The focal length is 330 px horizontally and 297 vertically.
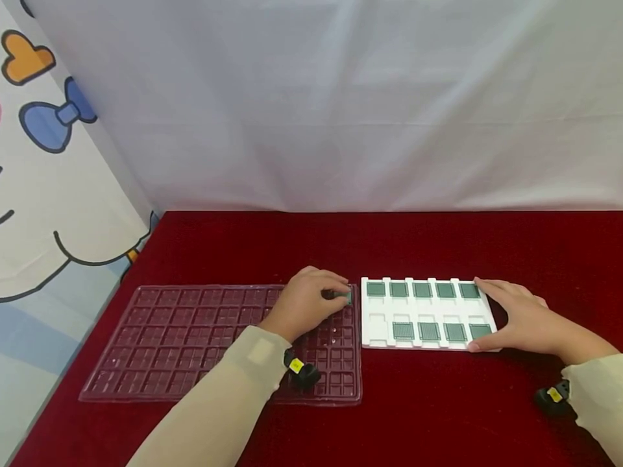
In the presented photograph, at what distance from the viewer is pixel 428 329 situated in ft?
1.597

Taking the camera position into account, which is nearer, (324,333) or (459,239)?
(324,333)

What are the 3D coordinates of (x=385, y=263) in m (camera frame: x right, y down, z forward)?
(0.132, 0.060, 0.581)

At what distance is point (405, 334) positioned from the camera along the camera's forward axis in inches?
19.17

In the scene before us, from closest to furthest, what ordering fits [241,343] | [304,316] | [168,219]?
[241,343], [304,316], [168,219]

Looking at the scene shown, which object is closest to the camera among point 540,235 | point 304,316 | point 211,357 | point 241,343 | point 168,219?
point 241,343

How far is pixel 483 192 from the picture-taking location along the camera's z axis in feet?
2.033

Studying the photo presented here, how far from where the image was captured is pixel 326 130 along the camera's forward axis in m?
0.552

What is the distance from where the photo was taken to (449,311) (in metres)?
0.507

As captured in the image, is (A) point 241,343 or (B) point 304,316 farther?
(B) point 304,316

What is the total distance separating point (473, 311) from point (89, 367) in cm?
59.1

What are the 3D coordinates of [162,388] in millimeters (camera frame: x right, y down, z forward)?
(-208, 241, 477)

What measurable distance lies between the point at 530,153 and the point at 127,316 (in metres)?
0.752

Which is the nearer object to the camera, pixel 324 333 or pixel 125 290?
pixel 324 333

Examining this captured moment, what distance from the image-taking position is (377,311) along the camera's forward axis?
0.519 metres

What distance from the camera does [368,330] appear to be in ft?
1.633

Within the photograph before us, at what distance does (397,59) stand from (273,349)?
464 millimetres

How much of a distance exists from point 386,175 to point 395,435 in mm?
450

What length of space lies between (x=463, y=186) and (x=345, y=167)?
230 millimetres

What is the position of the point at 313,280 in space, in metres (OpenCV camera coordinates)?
(0.003, 0.076, 0.483)

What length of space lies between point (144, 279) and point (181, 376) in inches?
9.08

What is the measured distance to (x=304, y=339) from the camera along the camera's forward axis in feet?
1.662

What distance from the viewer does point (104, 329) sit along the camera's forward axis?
0.557 metres
